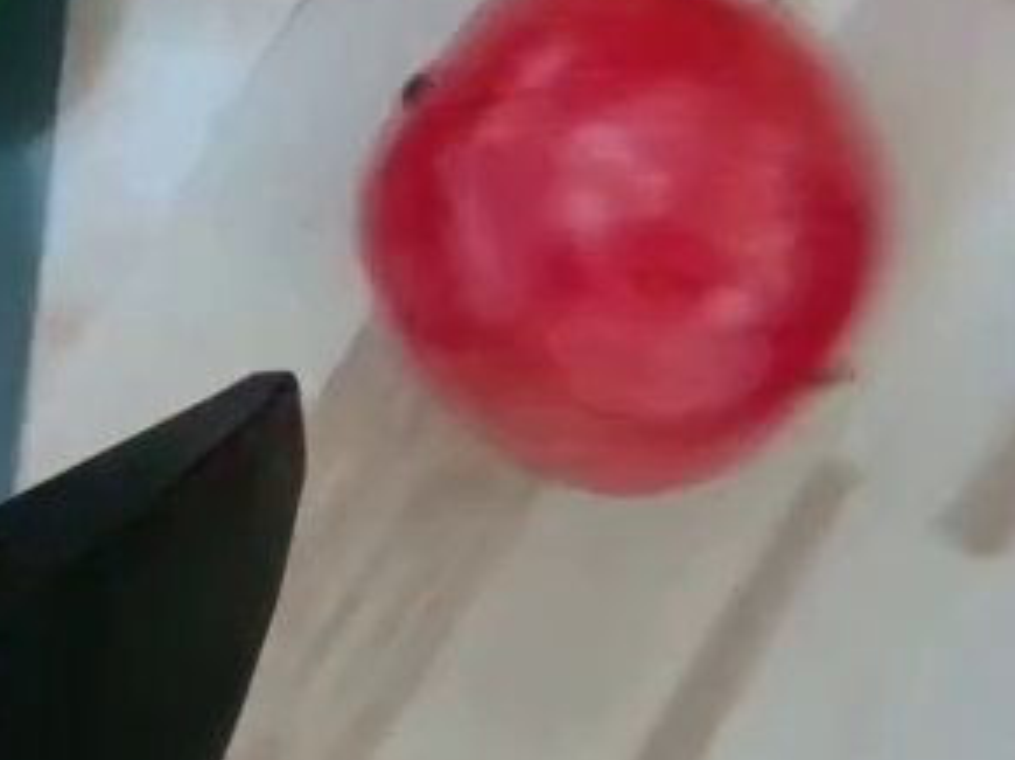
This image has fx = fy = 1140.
lens-to-apple distance: 0.142 meters
breadth of the apple: 0.068 meters
